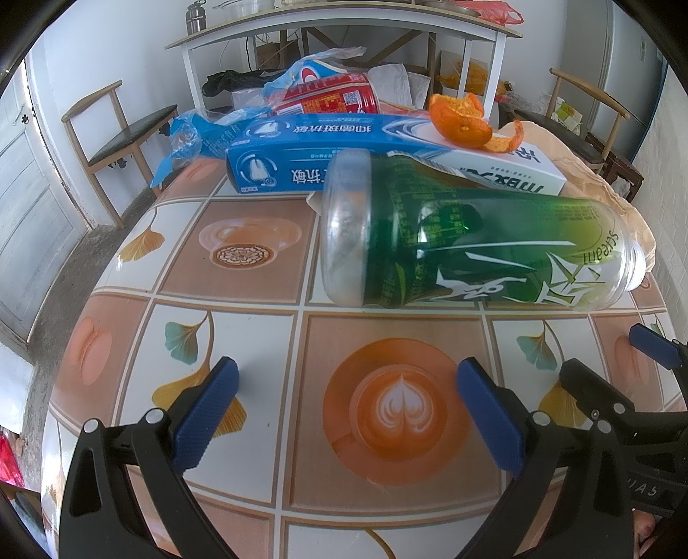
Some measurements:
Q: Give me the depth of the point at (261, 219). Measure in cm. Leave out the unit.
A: 19.3
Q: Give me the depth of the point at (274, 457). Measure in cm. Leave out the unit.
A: 10.2
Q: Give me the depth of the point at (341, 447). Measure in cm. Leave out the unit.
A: 10.6
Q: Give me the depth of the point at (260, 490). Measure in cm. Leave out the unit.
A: 9.1
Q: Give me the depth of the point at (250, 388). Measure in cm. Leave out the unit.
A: 12.1
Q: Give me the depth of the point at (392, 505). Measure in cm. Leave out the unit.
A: 8.6
